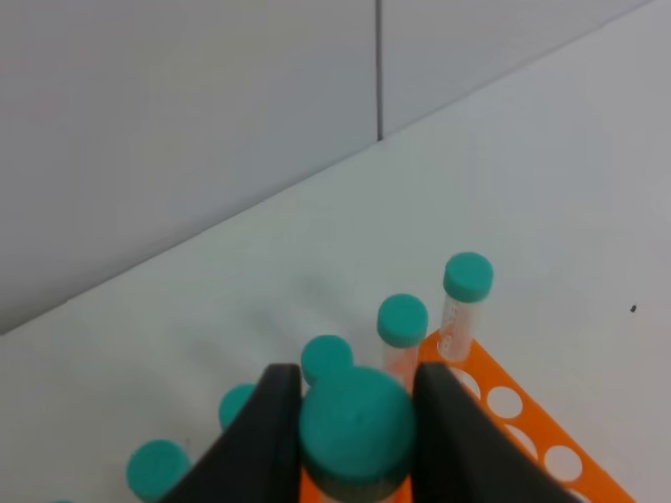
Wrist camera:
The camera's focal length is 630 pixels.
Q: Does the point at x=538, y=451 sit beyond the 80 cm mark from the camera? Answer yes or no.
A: No.
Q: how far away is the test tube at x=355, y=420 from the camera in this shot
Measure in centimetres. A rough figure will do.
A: 11
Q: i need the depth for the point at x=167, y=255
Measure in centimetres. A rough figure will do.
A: 50
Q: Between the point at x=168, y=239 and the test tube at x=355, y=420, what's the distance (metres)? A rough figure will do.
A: 0.40
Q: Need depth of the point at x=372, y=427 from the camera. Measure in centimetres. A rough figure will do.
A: 11
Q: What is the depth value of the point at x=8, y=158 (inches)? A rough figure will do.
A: 14
